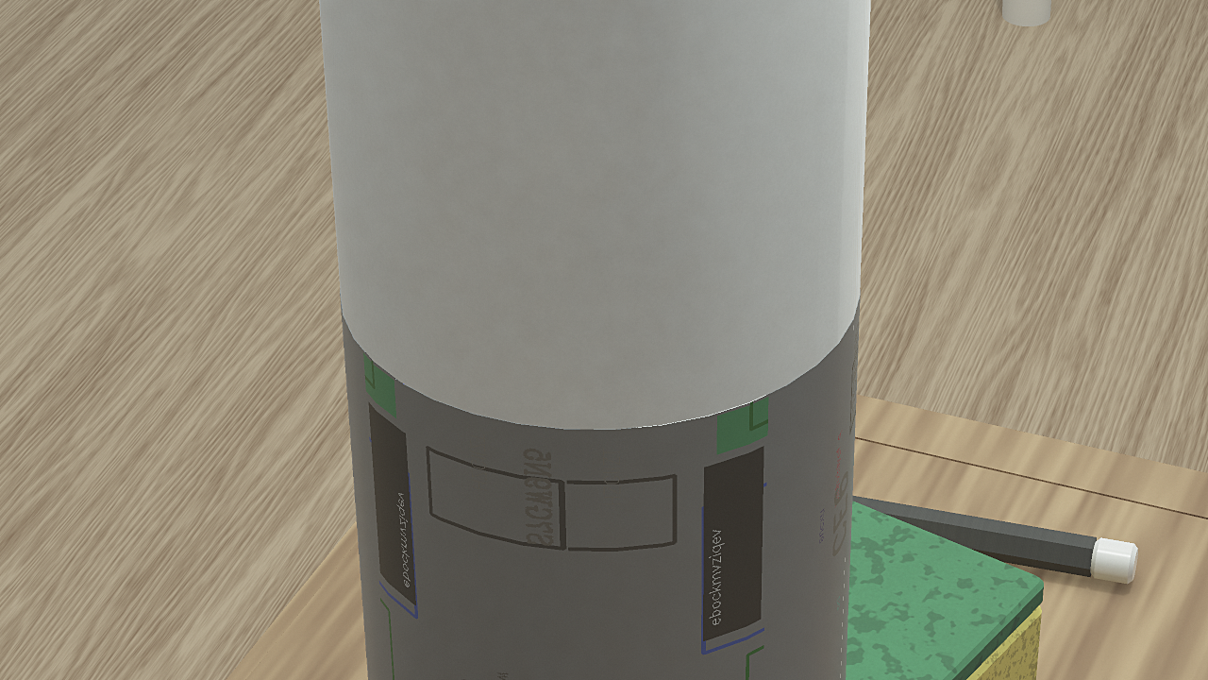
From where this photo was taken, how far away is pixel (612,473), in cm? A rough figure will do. 49 cm
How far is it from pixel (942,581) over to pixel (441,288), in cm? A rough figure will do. 20 cm
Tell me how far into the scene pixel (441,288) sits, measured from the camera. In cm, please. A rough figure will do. 48 cm
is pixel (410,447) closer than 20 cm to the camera no
